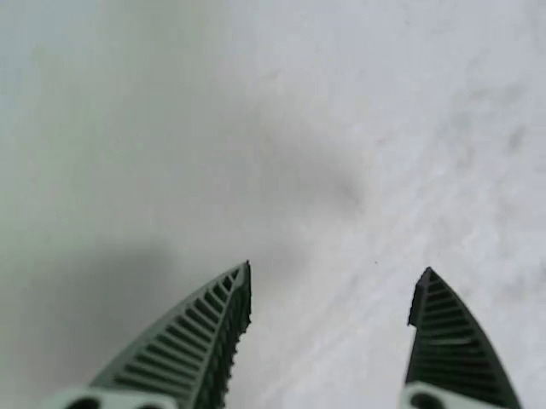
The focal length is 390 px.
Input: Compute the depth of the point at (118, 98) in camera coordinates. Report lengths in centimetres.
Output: 14.7
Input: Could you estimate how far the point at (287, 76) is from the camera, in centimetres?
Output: 14.6
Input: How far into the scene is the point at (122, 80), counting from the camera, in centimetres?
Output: 14.7
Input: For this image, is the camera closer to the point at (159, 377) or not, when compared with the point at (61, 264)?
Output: Yes.
